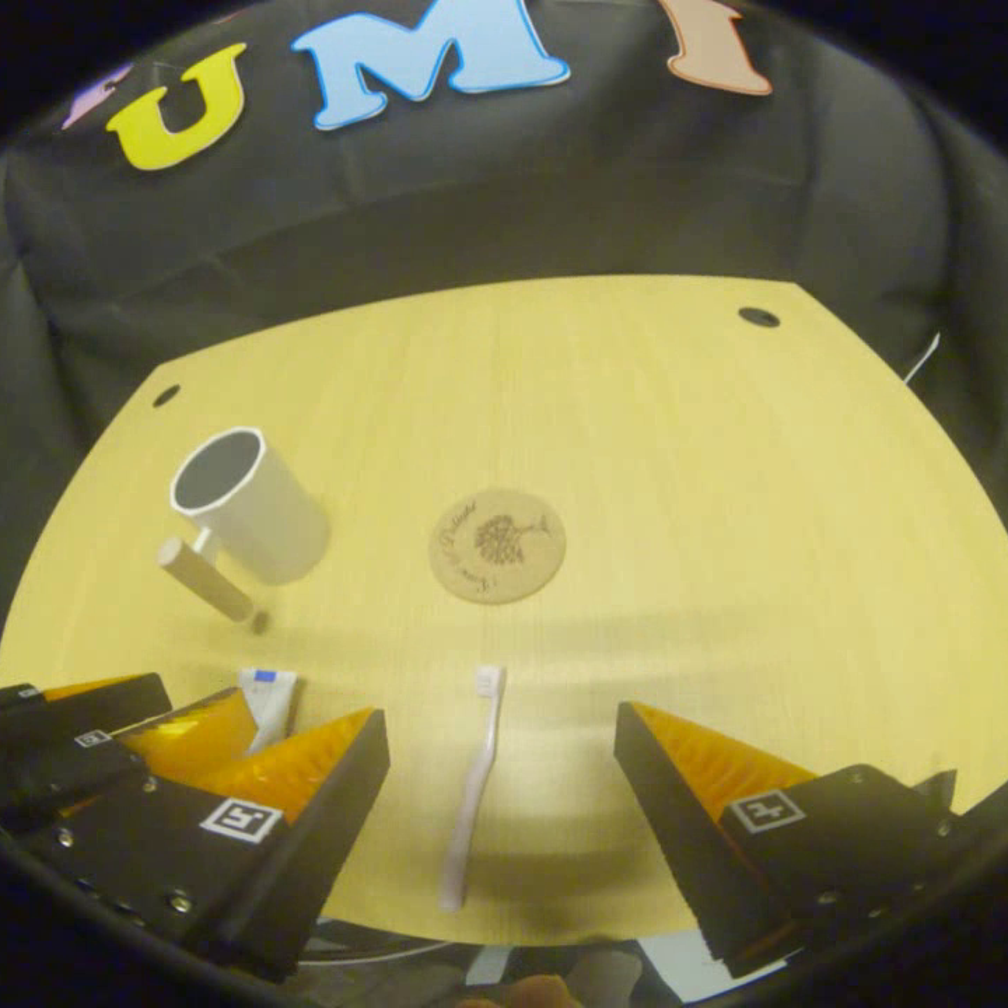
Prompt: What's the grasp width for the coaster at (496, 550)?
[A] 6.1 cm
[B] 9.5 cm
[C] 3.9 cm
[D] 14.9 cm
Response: B

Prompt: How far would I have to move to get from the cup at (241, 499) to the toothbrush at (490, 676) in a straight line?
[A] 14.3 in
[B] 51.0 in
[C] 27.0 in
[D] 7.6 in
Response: D

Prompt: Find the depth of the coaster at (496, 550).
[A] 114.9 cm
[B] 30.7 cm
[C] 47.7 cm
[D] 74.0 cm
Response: B

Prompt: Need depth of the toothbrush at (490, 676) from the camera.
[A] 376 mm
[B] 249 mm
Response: B

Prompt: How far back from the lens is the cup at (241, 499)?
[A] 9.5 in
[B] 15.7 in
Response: A

